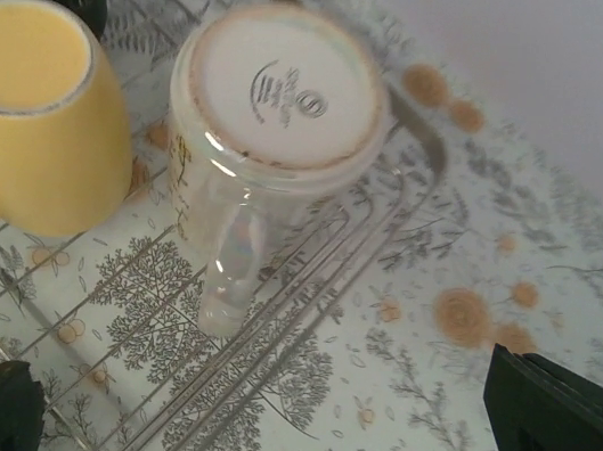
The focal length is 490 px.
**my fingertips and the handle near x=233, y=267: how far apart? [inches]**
It measures 3.6 in.

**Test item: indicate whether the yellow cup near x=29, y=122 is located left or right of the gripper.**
Going by the photo, left.

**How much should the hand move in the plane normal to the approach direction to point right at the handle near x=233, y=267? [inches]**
Shift 0.6 in left and 1.1 in down.

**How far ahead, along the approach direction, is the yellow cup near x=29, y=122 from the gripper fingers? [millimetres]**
Roughly 103 mm.

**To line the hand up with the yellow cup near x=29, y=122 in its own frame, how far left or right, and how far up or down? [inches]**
You'd move 3.6 in left and 0.9 in up.

